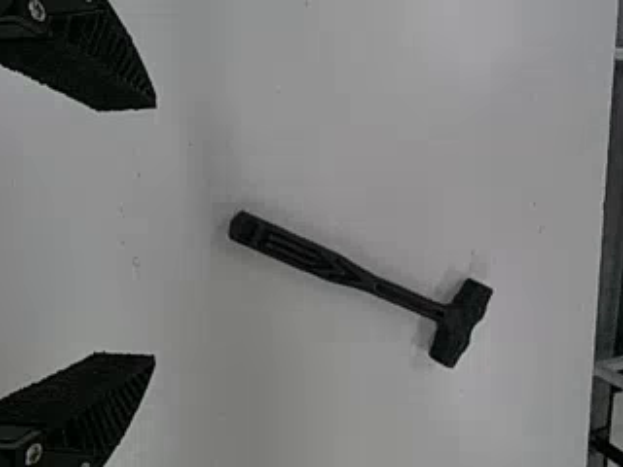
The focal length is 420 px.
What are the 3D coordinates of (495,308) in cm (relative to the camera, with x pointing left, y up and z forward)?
(-15.4, -6.3, 35.2)

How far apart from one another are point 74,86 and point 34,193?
0.100m

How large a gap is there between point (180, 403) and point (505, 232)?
0.914ft

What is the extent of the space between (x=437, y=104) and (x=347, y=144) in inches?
2.91

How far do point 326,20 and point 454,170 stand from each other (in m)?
0.141

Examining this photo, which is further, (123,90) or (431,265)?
(431,265)

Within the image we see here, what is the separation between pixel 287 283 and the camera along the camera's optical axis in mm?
297

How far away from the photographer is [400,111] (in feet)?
0.968

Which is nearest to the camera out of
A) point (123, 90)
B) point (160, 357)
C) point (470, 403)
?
point (123, 90)

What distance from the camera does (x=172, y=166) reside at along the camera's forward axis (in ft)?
0.856

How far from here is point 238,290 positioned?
0.947 feet

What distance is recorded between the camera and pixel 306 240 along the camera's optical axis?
0.925ft

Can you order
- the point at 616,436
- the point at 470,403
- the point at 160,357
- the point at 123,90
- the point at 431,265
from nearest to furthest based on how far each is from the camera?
the point at 123,90 → the point at 160,357 → the point at 431,265 → the point at 470,403 → the point at 616,436

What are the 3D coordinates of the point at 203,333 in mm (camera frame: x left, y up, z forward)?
(74, -68, 288)

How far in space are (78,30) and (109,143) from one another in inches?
4.21

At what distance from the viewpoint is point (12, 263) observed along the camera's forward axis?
24.7cm

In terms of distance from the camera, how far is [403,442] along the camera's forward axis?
353mm

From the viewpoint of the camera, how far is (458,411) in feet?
1.192

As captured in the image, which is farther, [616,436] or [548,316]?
[616,436]

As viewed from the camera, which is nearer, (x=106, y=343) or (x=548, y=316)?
(x=106, y=343)

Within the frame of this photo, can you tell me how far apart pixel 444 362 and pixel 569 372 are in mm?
154

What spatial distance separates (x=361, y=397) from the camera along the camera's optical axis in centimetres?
33.3

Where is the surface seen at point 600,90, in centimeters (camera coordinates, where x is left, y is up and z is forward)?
(-23.4, 11.6, 33.8)
